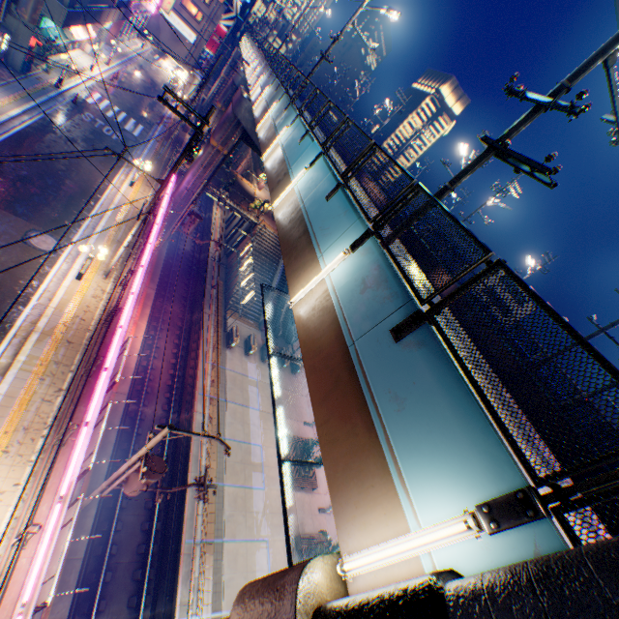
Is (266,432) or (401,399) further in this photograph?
(266,432)

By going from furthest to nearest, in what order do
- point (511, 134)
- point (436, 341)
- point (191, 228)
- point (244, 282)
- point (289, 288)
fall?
1. point (244, 282)
2. point (191, 228)
3. point (289, 288)
4. point (511, 134)
5. point (436, 341)

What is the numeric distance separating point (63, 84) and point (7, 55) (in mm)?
3890

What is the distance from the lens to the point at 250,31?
176 ft

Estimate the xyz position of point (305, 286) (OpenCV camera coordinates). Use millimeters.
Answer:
(-105, -549, 7477)

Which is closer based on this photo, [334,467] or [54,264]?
[334,467]

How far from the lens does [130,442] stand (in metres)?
18.6

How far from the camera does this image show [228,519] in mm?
18703

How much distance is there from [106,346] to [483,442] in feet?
44.5

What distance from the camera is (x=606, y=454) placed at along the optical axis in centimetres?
266

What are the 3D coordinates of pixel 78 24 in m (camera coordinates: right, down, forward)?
(-16.49, -20.36, 22.12)

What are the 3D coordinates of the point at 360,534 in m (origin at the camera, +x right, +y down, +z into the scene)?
(0.66, 2.93, 4.04)

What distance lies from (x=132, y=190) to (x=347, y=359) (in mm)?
23288

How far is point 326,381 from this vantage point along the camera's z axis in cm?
564

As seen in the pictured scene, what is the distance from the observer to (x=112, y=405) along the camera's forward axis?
1809 cm

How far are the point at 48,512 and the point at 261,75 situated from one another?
30.3m

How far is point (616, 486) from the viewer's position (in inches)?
98.9

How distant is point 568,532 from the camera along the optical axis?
8.59 feet

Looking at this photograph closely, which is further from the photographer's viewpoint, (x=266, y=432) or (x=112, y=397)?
(x=266, y=432)

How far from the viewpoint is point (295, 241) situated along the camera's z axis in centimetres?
884

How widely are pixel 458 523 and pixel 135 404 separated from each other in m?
21.8

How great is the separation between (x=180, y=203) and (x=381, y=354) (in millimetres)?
28531

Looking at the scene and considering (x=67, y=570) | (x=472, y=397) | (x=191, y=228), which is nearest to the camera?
(x=472, y=397)
